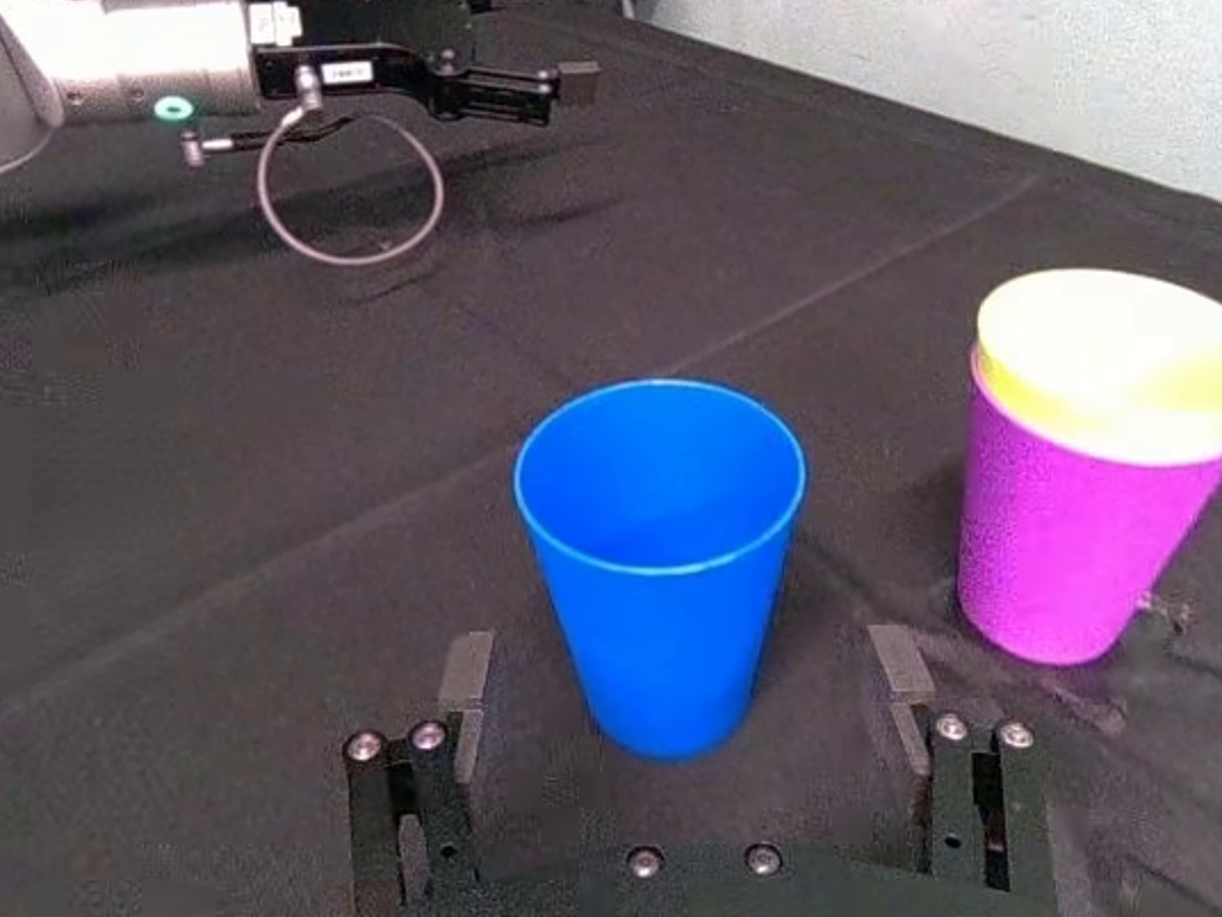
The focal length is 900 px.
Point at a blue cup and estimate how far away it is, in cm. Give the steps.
Pixel: (657, 489)
Edges: (627, 384), (743, 716)
Size in pixels = √((743 − 627)² + (716 − 384)²) = 352 px
True size ≈ 9.1 cm
Depth = focal length × true size ÷ size in pixels = 900 × 9.1 ÷ 352 = 23.3 cm
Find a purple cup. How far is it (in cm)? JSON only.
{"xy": [1068, 534], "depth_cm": 21.1}
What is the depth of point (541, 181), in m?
0.53
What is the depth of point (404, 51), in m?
0.39
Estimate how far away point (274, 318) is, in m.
0.42
